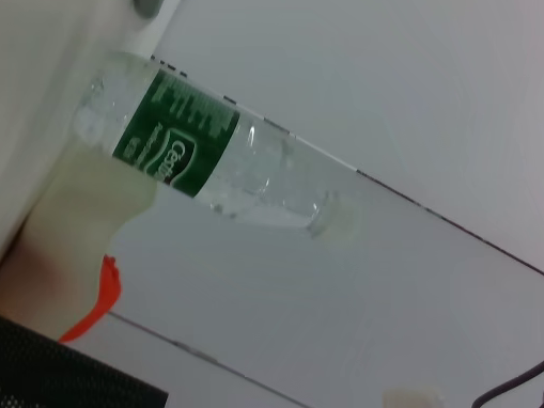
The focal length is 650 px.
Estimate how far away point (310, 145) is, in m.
0.952
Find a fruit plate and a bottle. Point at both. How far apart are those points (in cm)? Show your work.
Fruit plate: at (87, 203), depth ≈ 38.4 cm
Bottle: at (207, 160), depth ≈ 35.7 cm
Gap in the image plane ≈ 7.8 cm
Depth gap = 38.4 - 35.7 = 2.7 cm
Distance = sqrt(gap in the image plane^2 + depth gap^2) = sqrt(7.8^2 + 2.7^2) = 8.3 cm
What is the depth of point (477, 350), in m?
0.832
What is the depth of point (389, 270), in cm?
85.3
